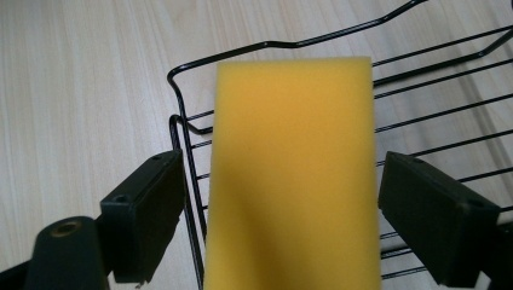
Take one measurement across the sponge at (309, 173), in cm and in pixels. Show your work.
Real span ~ 6.4 cm
Edge pixels: (212, 173), (374, 173)
Span in the image = 374 - 212 = 162 px
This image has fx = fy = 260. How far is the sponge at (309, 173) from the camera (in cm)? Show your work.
Depth = focal length * real span / span in the image = 260 * 6.4 / 162 = 10.3 cm
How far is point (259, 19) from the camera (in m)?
0.20
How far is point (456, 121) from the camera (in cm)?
16.5
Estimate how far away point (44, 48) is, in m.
0.22
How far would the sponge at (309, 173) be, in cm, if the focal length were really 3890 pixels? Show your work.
Depth = focal length * real span / span in the image = 3890 * 6.4 / 162 = 153.7 cm
